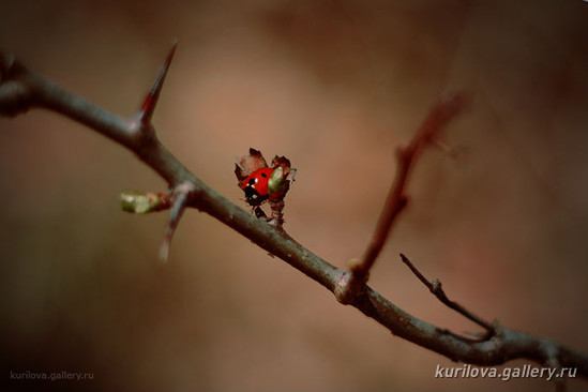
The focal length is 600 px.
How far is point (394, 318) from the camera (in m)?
0.108
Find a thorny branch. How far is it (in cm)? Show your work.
Position in the image: (446, 300)
Endpoints: (401, 257), (493, 334)
Apparent size = sqrt((493 - 401)**2 + (334 - 257)**2) = 120 px
Real size ~ 2.2 cm
Distance from the camera = focal length * real size / apparent size = 600 * 2.2 / 120 = 11.0 cm
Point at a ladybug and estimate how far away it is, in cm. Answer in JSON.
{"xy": [257, 186], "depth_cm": 11.1}
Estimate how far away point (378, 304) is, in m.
0.106
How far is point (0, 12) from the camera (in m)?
0.145
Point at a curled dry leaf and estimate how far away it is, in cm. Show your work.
Position in the image: (265, 182)
Endpoints: (250, 149), (283, 221)
Apparent size = sqrt((283 - 250)**2 + (221 - 149)**2) = 79 px
Real size ~ 1.5 cm
Distance from the camera = focal length * real size / apparent size = 600 * 1.5 / 79 = 11.4 cm
